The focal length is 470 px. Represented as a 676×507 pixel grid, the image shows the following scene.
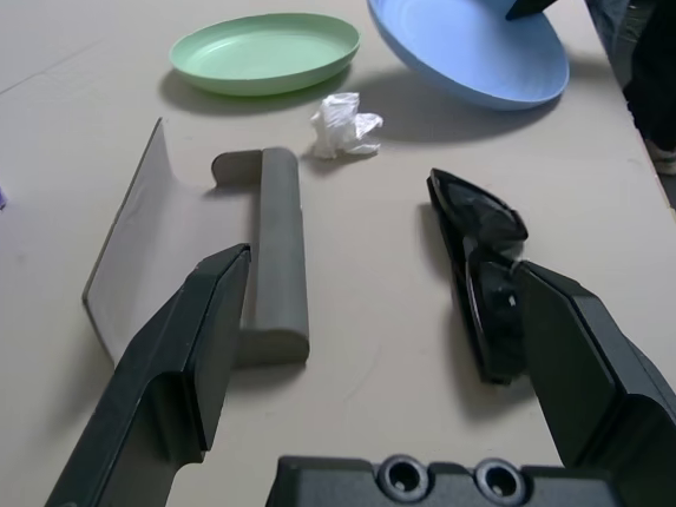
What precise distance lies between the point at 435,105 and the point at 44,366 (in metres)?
0.342

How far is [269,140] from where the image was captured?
0.371m

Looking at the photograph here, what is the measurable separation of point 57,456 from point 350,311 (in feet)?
0.468

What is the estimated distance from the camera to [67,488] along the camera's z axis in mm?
61

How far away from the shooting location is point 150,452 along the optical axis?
3.01 inches

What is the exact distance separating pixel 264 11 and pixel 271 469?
0.612 m

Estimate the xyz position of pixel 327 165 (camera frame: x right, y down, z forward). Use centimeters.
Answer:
(-0.8, -6.5, 34.1)

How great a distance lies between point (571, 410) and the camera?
9.3 centimetres

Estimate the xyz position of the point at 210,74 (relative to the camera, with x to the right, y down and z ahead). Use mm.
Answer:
(-127, -179, 461)

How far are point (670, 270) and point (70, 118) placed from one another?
0.478m

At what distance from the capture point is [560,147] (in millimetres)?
341

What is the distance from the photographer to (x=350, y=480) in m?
0.058

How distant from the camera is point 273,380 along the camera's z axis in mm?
213

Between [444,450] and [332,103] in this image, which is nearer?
[444,450]

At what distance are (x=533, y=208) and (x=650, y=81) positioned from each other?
1364 millimetres

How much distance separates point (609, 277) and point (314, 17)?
437 mm

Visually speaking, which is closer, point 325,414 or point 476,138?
point 325,414

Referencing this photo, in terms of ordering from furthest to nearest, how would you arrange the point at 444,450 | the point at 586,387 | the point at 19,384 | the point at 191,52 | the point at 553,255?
the point at 191,52
the point at 553,255
the point at 19,384
the point at 444,450
the point at 586,387

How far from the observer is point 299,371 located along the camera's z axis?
0.708 ft

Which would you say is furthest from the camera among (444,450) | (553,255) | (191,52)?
(191,52)

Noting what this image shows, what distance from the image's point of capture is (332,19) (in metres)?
0.514

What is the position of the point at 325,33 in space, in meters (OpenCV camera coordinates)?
(-0.015, -0.249, 0.518)

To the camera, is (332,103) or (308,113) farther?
(308,113)
